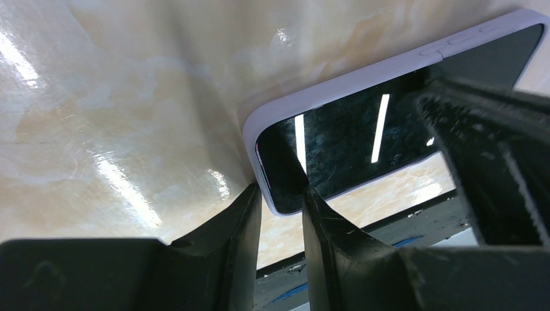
**Question:** From the camera, how far is the lilac phone case seen at (337, 87)? Report lengths in meters.
**Answer:** Looking through the camera, the lilac phone case seen at (337, 87) is about 0.11 meters away.

**Question:** From the camera, how far is the spot at pixel (210, 55)? Report lengths in meters.
**Answer:** Looking through the camera, the spot at pixel (210, 55) is about 0.09 meters away.

**Question:** From the camera, how far is the spot at pixel (201, 146)? Report lengths in meters.
**Answer:** Looking through the camera, the spot at pixel (201, 146) is about 0.12 meters away.

**Question:** From the camera, how far is the spot at pixel (69, 96)? Report lengths in meters.
**Answer:** Looking through the camera, the spot at pixel (69, 96) is about 0.09 meters away.

**Question:** From the camera, how far is the spot at pixel (314, 184)? Report lengths in meters.
**Answer:** Looking through the camera, the spot at pixel (314, 184) is about 0.15 meters away.

**Question:** From the camera, how far is the spot at pixel (194, 75)? Report lengths in meters.
**Answer:** Looking through the camera, the spot at pixel (194, 75) is about 0.10 meters away.

